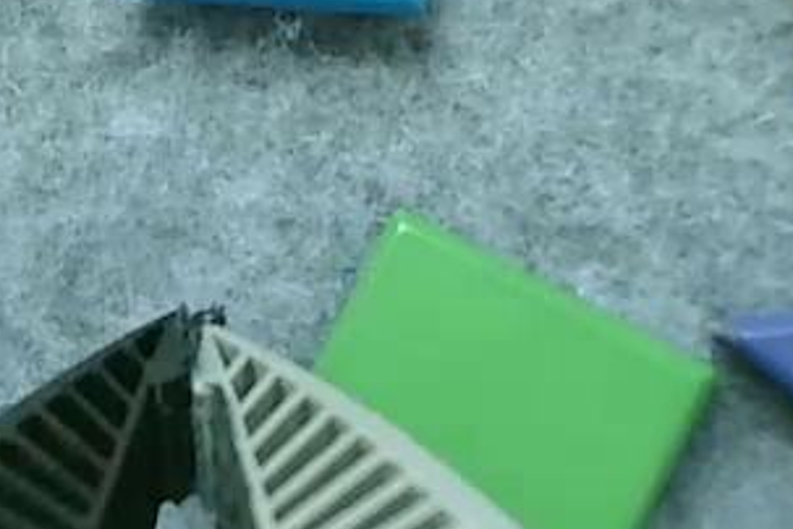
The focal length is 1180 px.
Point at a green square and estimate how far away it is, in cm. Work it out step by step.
Pixel: (519, 394)
Edge pixels: (337, 315), (663, 483)
Apparent span = sqrt((663 - 337)**2 + (483 - 315)**2) = 367 px
Actual span ~ 3.6 cm
Distance from the camera = focal length * actual span / apparent span = 1180 * 3.6 / 367 = 11.6 cm
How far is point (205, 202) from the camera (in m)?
0.134
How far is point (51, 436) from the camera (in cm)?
10.8
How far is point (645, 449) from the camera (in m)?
0.116
